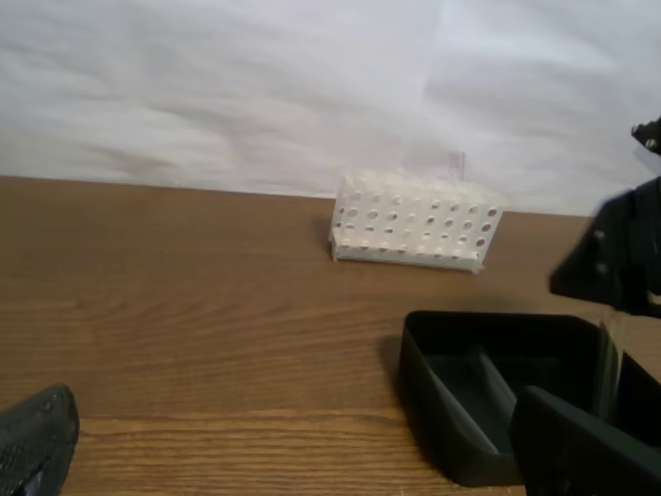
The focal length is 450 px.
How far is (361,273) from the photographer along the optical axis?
501 mm

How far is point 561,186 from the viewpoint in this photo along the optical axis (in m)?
0.745

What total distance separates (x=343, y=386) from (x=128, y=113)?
17.12 inches

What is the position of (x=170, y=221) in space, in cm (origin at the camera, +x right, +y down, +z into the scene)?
(-19.5, -3.2, 52.5)

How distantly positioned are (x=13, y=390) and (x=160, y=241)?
0.734 feet

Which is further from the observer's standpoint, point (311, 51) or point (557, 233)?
point (557, 233)

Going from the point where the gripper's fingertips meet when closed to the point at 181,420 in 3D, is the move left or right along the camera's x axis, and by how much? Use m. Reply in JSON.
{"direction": "left", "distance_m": 0.092}

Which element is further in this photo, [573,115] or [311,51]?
[573,115]

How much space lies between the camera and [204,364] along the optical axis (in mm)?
339

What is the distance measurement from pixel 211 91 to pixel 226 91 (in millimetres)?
19

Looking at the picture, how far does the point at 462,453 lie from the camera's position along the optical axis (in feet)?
0.935

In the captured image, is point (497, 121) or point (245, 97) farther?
point (497, 121)

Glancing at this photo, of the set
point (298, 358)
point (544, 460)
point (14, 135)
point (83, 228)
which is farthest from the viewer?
point (14, 135)

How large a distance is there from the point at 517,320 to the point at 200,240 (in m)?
0.332

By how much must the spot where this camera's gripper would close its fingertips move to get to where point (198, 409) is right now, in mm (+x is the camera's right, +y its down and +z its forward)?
(-83, 77, 207)

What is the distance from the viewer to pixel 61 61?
1.647 feet

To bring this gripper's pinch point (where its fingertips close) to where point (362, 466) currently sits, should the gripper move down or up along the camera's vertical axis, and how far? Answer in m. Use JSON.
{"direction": "down", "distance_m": 0.106}

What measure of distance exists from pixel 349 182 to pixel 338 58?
18.7 cm

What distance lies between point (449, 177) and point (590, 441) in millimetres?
647

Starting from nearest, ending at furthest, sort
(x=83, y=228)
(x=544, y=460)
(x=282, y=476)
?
(x=544, y=460) → (x=282, y=476) → (x=83, y=228)

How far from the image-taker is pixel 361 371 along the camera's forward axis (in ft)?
1.204

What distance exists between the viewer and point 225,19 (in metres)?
0.520

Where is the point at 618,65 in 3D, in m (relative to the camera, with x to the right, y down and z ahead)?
(0.401, -0.255, 0.659)

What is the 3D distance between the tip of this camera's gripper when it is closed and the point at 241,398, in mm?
241

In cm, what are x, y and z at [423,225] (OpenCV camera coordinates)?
(10.1, -2.5, 50.4)

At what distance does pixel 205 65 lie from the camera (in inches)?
21.28

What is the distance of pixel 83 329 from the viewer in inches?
13.62
